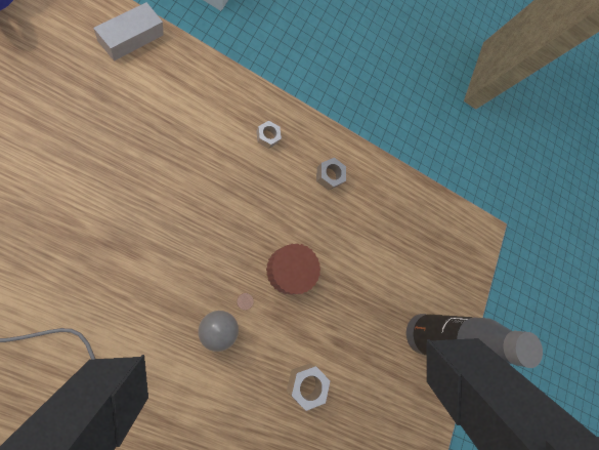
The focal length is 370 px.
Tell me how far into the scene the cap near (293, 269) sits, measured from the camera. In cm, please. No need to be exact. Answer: About 40 cm
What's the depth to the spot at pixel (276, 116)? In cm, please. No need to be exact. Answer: About 46 cm
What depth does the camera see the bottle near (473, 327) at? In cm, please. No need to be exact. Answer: About 36 cm
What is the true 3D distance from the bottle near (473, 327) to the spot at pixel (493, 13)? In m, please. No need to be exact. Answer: About 2.07 m
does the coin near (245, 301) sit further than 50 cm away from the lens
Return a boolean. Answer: False
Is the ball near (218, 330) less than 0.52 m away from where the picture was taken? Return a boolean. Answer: True
